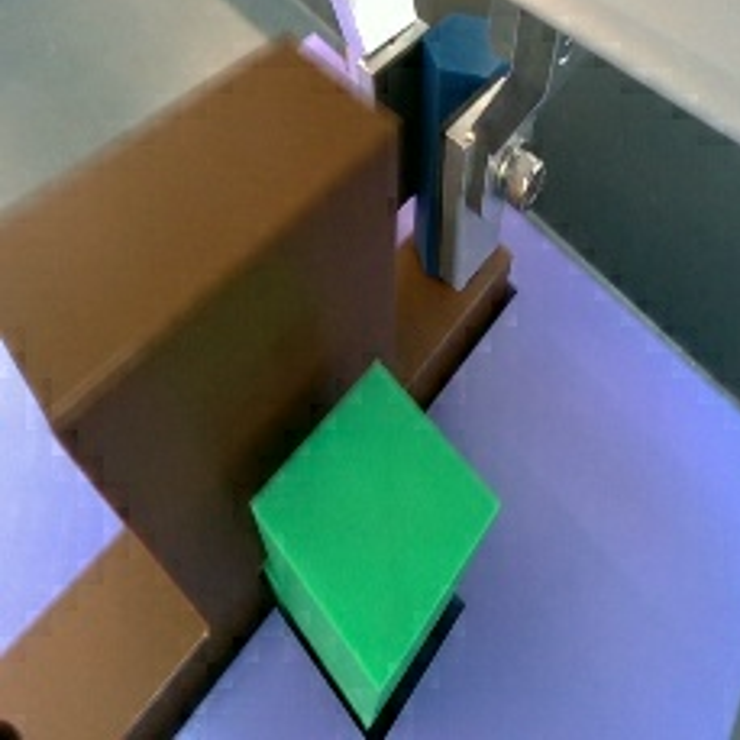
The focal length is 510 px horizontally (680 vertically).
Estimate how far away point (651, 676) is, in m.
0.127
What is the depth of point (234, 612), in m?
0.109
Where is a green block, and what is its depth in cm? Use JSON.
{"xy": [376, 541], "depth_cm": 8.1}
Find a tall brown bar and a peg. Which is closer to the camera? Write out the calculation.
Tall brown bar: at (195, 302), depth ≈ 6.2 cm
Peg: at (437, 108), depth ≈ 12.9 cm
Depths: 6.2 < 12.9
Closer to the camera: tall brown bar
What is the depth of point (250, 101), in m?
0.079
